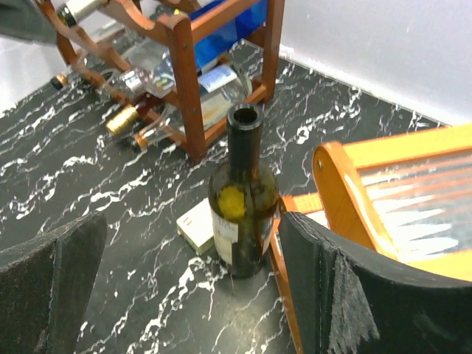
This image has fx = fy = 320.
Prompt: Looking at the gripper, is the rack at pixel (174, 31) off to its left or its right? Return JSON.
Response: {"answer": "left"}

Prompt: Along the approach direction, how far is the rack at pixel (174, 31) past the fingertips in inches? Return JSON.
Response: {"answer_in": 11.4}

